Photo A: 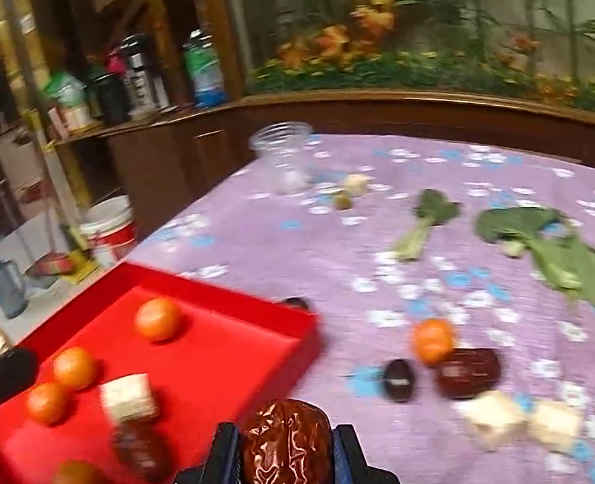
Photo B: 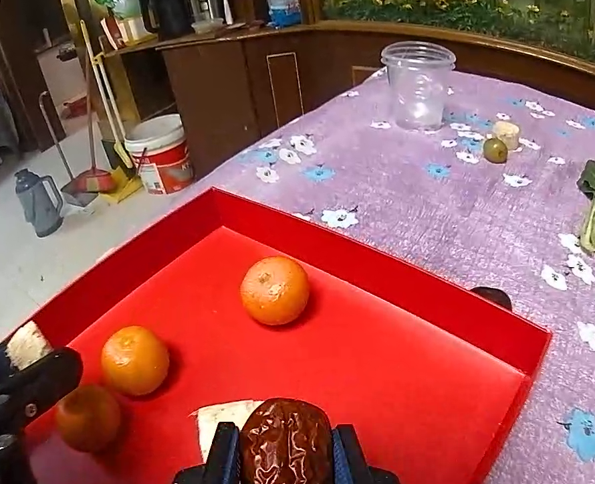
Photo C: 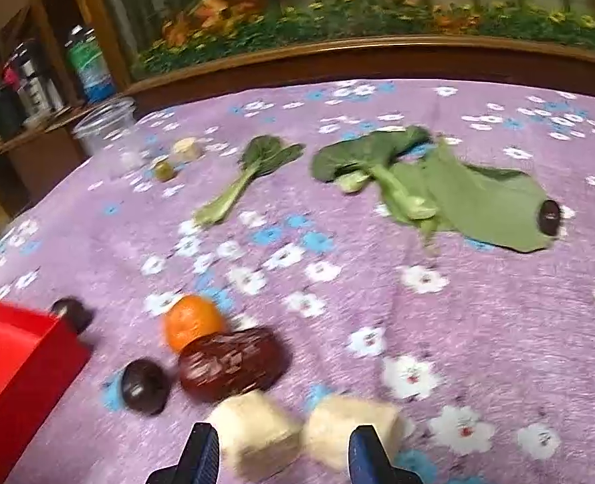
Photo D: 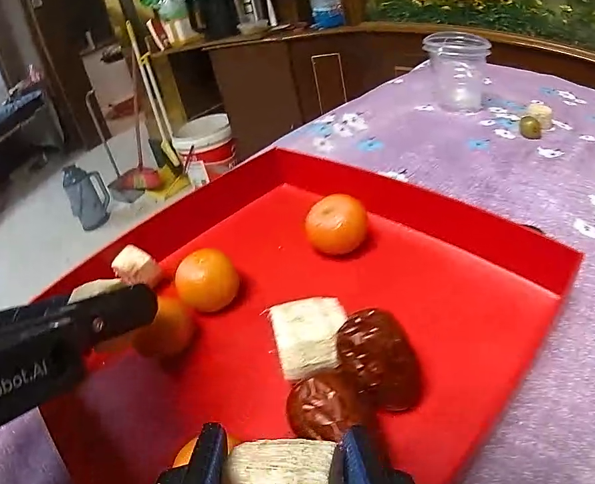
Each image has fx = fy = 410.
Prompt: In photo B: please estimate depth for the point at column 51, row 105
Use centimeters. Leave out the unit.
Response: 307.8

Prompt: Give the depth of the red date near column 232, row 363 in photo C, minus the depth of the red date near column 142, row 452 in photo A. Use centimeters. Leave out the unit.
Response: -3.6

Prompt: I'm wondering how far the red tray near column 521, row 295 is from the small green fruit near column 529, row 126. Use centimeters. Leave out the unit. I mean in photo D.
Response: 24.4

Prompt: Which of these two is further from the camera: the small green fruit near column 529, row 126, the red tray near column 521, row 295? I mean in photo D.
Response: small green fruit

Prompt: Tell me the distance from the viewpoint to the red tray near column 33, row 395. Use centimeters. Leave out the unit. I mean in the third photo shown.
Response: 18.3

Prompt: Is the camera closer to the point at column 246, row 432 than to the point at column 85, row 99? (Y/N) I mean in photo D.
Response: Y

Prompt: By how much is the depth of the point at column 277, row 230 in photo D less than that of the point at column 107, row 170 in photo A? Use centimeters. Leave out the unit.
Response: 185.4

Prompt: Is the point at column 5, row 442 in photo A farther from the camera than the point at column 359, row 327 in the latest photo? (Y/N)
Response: Y

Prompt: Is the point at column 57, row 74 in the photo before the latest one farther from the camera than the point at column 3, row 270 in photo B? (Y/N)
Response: N

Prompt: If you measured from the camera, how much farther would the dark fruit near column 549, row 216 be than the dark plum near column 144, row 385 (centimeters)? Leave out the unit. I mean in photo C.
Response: 6.1

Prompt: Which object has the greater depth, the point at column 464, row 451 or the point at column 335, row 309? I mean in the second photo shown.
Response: point at column 335, row 309

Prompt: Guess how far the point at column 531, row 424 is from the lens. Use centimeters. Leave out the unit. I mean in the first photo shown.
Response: 19.5

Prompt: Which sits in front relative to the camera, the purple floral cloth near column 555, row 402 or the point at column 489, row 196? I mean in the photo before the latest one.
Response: purple floral cloth near column 555, row 402

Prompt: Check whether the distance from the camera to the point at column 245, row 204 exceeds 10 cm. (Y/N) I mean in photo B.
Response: Y

